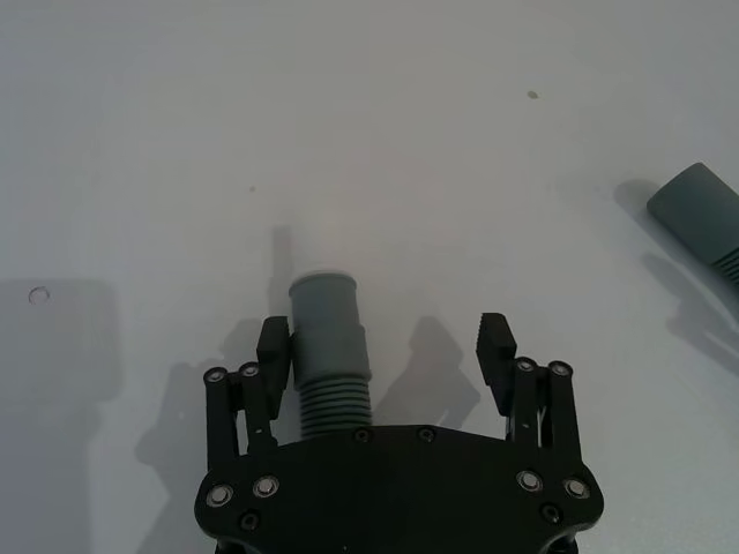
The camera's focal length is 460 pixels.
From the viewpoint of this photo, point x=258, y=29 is 22 cm away.
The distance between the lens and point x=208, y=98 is 20 cm.
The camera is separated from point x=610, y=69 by 26 cm.
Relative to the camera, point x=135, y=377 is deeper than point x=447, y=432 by 4 cm.
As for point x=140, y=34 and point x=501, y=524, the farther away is point x=140, y=34.
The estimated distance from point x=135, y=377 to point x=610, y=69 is 29 cm.
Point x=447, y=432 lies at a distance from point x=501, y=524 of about 3 cm.
